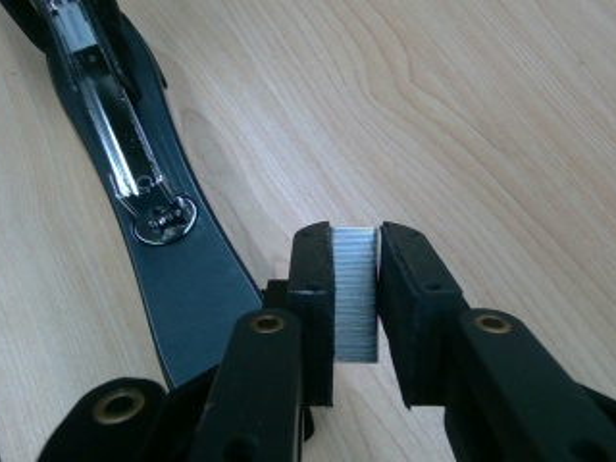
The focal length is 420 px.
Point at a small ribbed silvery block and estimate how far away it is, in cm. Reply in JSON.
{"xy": [353, 239], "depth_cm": 10.4}
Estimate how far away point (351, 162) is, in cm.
21.8
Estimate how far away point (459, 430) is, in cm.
7.1
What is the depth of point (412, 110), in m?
0.230
